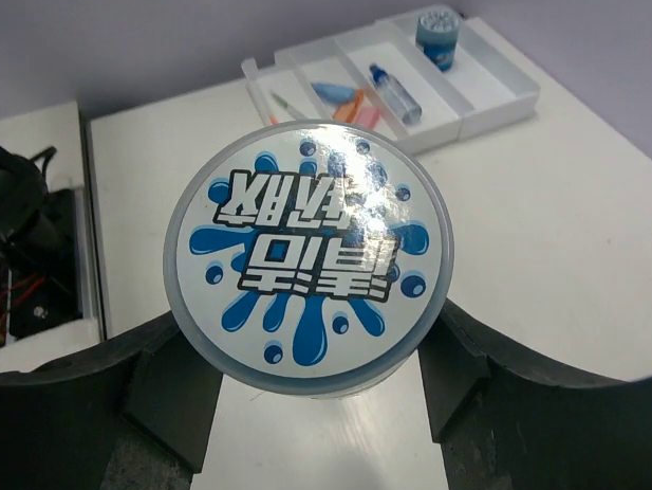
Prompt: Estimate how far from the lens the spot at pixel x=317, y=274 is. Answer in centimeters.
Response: 9

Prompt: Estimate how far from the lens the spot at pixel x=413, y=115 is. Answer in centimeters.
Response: 58

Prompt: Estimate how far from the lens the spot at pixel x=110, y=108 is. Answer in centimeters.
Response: 68

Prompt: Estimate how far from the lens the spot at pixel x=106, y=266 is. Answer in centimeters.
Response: 49

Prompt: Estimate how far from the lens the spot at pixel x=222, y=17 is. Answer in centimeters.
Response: 64

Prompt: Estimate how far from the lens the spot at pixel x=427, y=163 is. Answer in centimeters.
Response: 55

